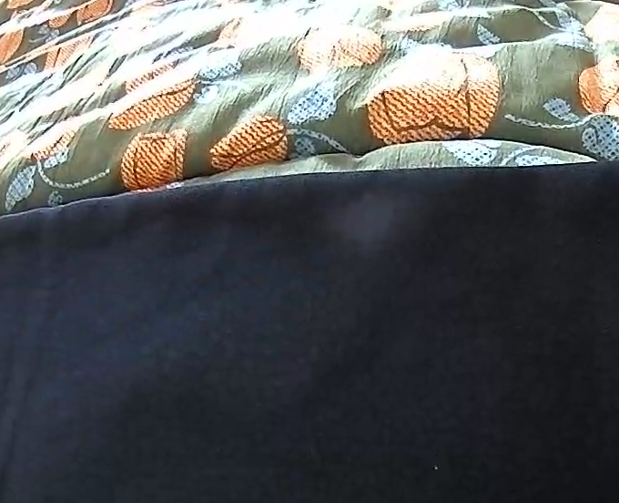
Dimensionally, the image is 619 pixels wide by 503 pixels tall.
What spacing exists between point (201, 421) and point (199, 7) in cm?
28.0

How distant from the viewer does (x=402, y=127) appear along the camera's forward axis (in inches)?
7.23

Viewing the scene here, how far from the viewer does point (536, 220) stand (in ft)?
0.409

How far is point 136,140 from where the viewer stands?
224 mm

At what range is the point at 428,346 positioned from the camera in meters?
0.118

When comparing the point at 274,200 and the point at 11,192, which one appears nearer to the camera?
the point at 274,200

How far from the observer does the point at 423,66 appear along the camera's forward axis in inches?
7.68

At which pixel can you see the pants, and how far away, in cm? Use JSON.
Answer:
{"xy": [299, 385], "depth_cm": 12.4}

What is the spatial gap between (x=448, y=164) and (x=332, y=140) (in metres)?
0.044

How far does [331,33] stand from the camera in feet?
0.743

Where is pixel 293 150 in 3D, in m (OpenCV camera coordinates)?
(-0.007, -0.035, 0.196)

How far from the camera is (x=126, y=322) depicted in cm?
15.0

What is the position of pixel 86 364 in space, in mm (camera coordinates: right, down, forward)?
(-64, 28, 148)

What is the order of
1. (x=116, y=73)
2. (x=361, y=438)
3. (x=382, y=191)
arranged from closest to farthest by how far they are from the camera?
(x=361, y=438)
(x=382, y=191)
(x=116, y=73)

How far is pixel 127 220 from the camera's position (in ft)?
0.551

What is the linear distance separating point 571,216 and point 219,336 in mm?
90

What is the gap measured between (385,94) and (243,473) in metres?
0.131

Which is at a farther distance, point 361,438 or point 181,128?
point 181,128
